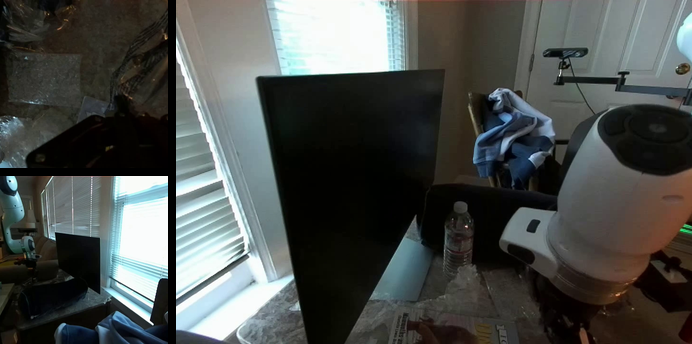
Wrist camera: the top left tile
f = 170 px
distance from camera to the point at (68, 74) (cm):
25.8
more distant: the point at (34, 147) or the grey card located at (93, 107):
point at (34, 147)
